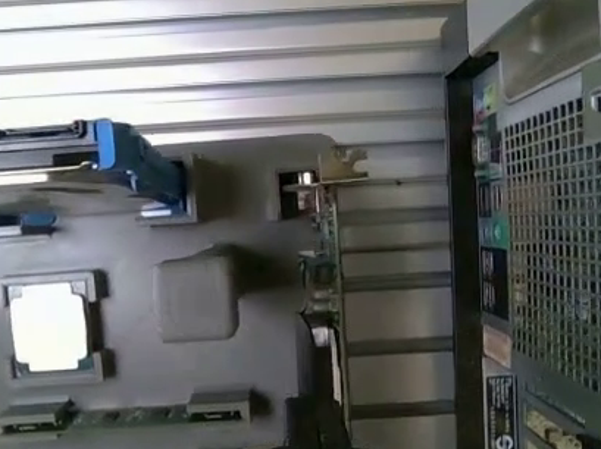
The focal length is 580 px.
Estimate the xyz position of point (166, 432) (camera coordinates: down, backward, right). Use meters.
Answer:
(0.126, -0.340, -0.081)

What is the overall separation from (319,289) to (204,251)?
0.287 ft

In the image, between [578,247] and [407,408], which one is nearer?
[578,247]

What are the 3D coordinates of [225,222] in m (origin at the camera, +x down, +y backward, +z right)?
(-0.001, -0.342, -0.045)

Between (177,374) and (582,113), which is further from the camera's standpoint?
(177,374)

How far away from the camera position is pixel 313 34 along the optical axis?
35.3cm

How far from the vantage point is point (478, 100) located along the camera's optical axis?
0.331 m

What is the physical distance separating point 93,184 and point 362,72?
7.84 inches

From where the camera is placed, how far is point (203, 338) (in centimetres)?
20.4

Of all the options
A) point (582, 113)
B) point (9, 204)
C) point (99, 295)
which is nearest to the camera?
point (582, 113)

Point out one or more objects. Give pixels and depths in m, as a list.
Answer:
- ram [125, 414]: 0.330 m
- silver processor chip [49, 332]: 0.323 m
- metal bracket [343, 165]: 0.224 m

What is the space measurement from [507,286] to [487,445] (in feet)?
0.348

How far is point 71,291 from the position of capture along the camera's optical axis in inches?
12.83

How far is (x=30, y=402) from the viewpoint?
333 millimetres

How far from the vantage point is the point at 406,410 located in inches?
13.91

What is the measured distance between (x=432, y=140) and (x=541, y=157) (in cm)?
10.3

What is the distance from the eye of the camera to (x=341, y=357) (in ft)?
0.886

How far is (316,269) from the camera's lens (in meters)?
0.280
